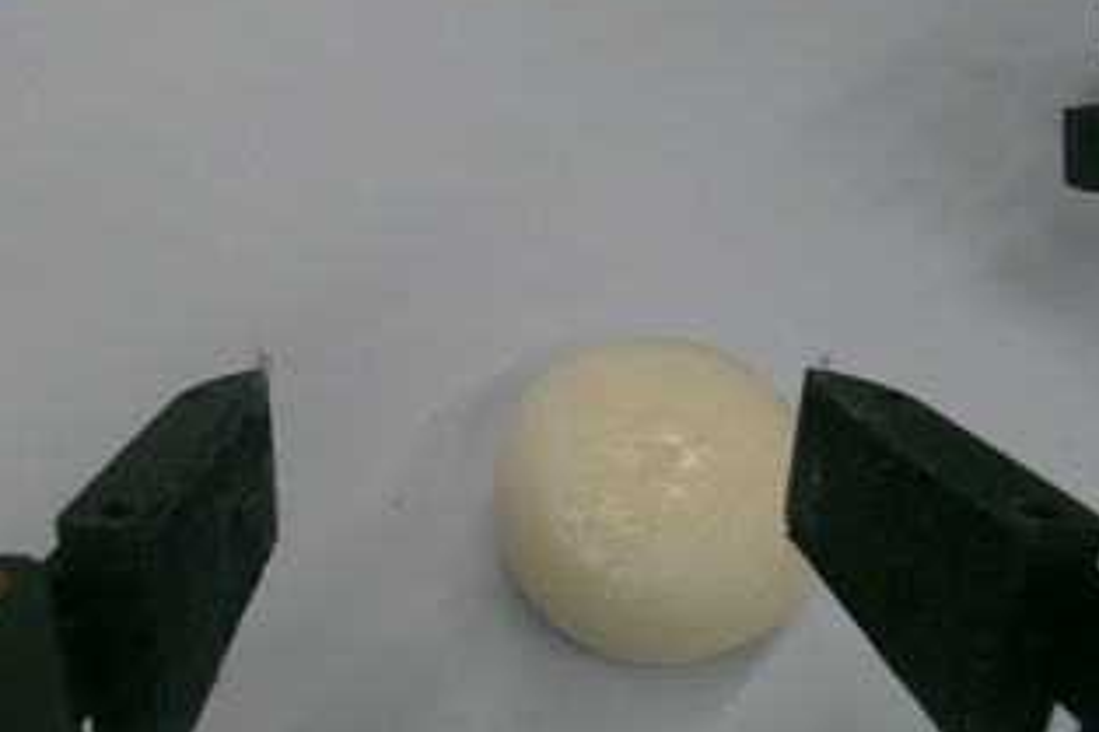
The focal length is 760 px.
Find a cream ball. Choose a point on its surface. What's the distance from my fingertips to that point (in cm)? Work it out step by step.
Where the fingertips would meet: pixel (516, 425), depth ≈ 11.4 cm
Cream ball: pixel (649, 555), depth ≈ 13.7 cm
Forward = object depth − fingertip depth = 13.7 − 11.4 = 2.3 cm
Right of the fingertips ≈ 2.6 cm
Down from the fingertips ≈ 2.5 cm
Distance = √(forward² + right² + down²) = √(2.3² + 2.6² + 2.5²) = 4.3 cm
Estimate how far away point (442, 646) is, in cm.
15.9
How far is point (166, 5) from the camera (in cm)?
30.3
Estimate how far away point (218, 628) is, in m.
0.082
